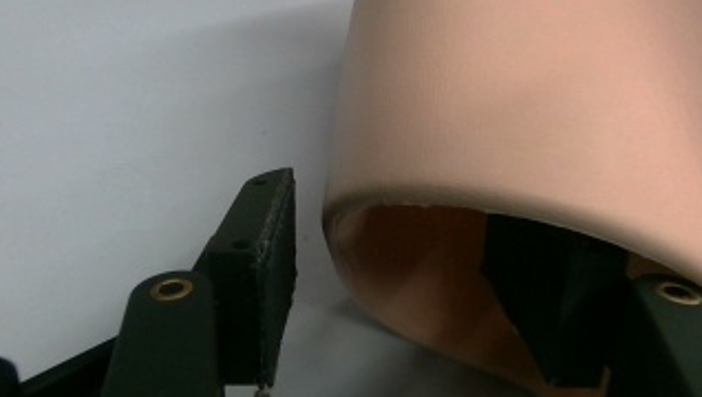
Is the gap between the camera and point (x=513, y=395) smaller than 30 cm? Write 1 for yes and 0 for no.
1

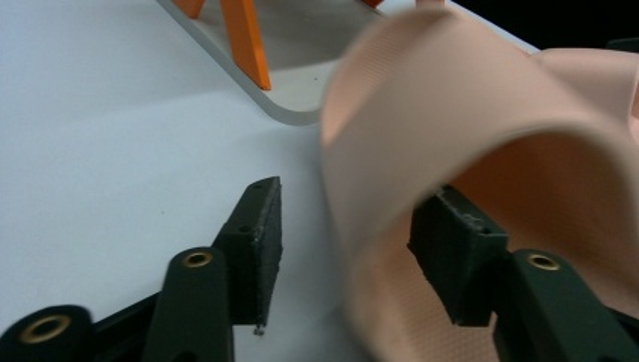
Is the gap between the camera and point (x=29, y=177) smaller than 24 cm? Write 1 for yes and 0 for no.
1

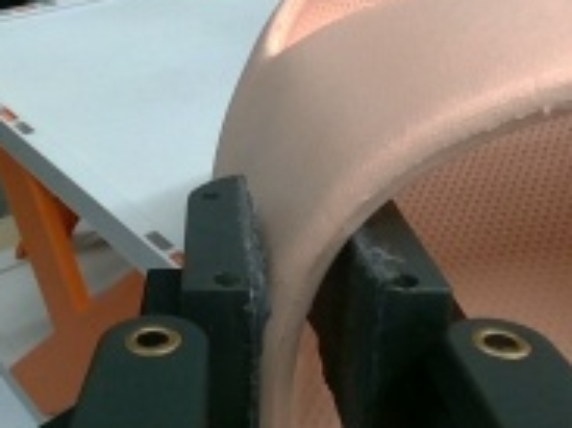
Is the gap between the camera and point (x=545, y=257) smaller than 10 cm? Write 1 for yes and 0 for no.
0

